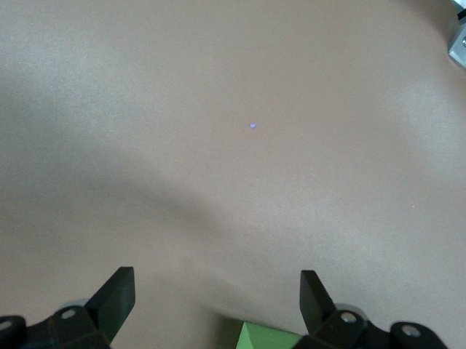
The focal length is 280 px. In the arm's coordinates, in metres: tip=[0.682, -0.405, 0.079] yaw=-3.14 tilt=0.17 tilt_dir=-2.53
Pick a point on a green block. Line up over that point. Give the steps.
Green block: at (255, 336)
Spot straight below the gripper: (210, 249)
Offset right in the image ≈ 0.034 m
Offset up in the image ≈ -0.068 m
Image right, in the arm's axes = (cos(yaw), sin(yaw)) = (cos(-3.14), sin(-3.14)) = (-1.000, -0.002)
Image up, in the arm's axes = (-sin(yaw), cos(yaw)) = (0.002, -1.000)
Move = offset right × image right + offset up × image up = 0.034 × (-1.000, -0.002) + (-0.068) × (0.002, -1.000) = (-0.034, 0.068) m
Goal = tip + move = (0.682, -0.405) + (-0.034, 0.068) = (0.648, -0.337) m
Length of the move = √((-0.034)² + 0.068²) = 0.076 m
Lined up to begin with (within 0.02 m)? 0.076 ≥ 0.02, so no
